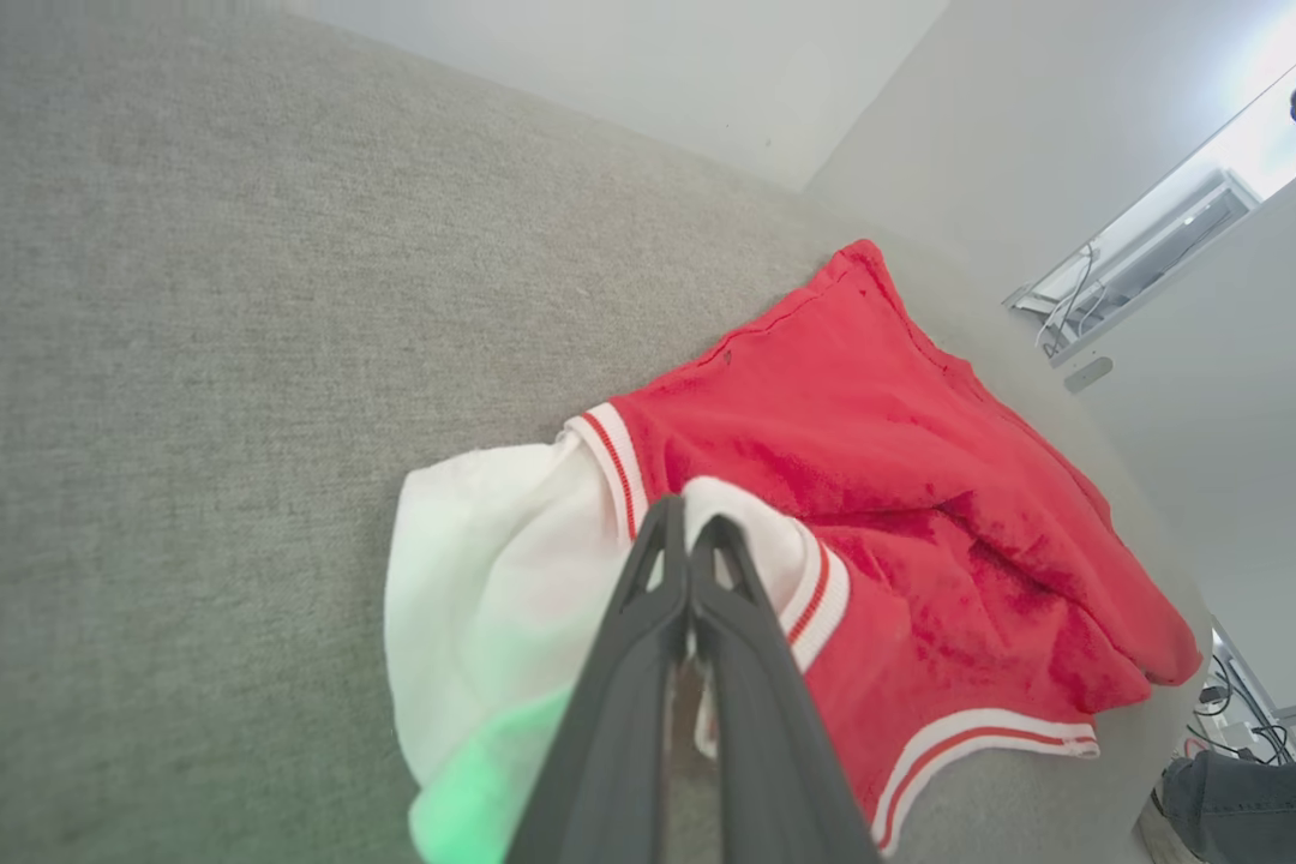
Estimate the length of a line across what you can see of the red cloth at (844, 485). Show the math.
Real size: about 22.4 cm
Opposite edges: (726, 336), (1056, 752)
Apparent size = sqrt((1056 - 726)^2 + (752 - 336)^2) = 531 px
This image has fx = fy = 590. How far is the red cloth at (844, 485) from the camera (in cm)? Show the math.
Depth = focal length * real size / apparent size = 590 * 22.4 / 531 = 24.9 cm
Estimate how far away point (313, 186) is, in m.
0.190
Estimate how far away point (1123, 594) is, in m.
0.306
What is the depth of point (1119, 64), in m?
0.793
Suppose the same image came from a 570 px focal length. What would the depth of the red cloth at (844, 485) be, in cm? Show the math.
Depth = focal length * real size / apparent size = 570 * 22.4 / 531 = 24.0 cm
